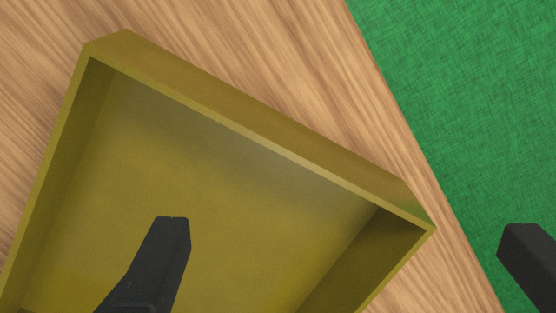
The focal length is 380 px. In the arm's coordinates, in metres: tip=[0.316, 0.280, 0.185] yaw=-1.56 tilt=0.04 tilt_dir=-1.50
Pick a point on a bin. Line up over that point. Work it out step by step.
Bin: pixel (210, 179)
Spot straight below the gripper: (302, 95)
Gap right in the picture ≈ -0.058 m
Gap up in the picture ≈ -0.056 m
Picture right, in the arm's axes = (cos(yaw), sin(yaw)) = (cos(-1.56), sin(-1.56)) = (0.011, -1.000)
Picture up, in the arm's axes = (-sin(yaw), cos(yaw)) = (1.000, 0.011)
Move = gap right * picture right + gap up * picture up = -0.058 * (0.011, -1.000) + (-0.056) * (1.000, 0.011) = (-0.057, 0.057) m
Target = tip + move = (0.316, 0.280) + (-0.057, 0.057) = (0.259, 0.337) m
Distance to move = sqrt((-0.057)^2 + 0.057^2) = 0.081 m
Lined up before the move (within 0.02 m)? 0.081 >= 0.02, so no
